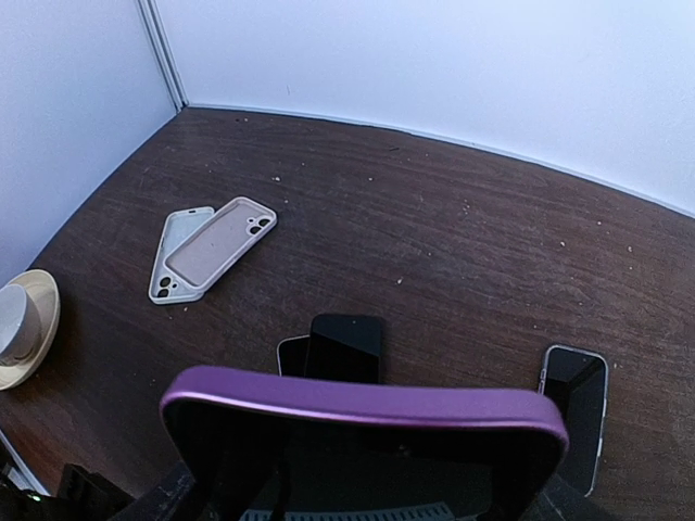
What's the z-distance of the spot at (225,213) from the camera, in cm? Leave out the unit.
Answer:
47.6
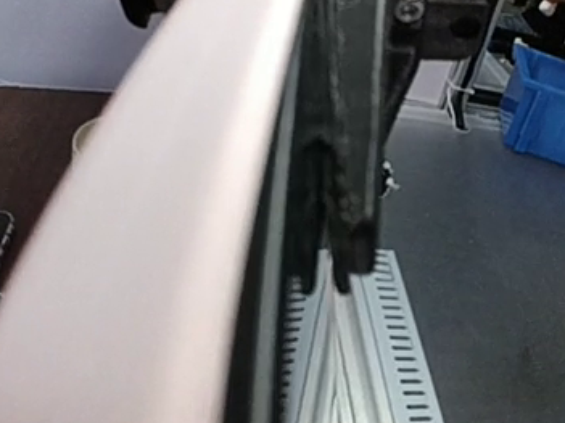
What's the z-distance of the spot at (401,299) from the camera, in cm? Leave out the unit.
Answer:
47.1
